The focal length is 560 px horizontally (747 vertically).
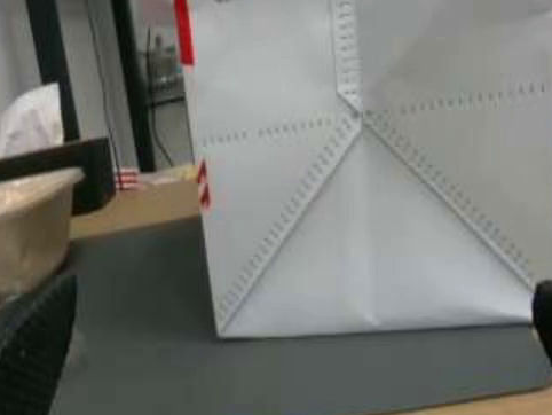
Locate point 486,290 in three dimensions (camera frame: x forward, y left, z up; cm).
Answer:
(28.4, -10.8, -3.2)

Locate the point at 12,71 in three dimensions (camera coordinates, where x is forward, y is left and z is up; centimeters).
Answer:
(96.2, 45.8, 17.6)

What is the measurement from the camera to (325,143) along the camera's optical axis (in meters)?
0.301

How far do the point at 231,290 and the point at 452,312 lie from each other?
0.400 feet

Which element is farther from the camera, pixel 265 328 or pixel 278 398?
pixel 265 328

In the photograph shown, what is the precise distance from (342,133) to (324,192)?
0.025 metres

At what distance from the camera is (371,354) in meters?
0.278

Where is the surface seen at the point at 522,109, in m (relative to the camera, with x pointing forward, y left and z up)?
(0.272, -0.118, 0.035)

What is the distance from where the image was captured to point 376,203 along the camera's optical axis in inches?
11.71

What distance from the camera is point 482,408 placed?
0.221 metres

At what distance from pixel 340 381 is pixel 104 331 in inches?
7.05

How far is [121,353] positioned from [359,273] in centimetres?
14.7

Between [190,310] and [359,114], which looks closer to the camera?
[359,114]

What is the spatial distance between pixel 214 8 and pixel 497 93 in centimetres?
14.7

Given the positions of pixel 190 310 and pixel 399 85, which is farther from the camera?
pixel 190 310

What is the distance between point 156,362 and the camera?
31.1 cm

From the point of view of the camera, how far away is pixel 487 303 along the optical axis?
0.932 feet

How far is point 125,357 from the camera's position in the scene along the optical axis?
1.066 feet

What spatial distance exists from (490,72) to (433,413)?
0.128 metres

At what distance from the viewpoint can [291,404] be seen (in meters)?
0.248

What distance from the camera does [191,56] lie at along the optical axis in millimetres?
310
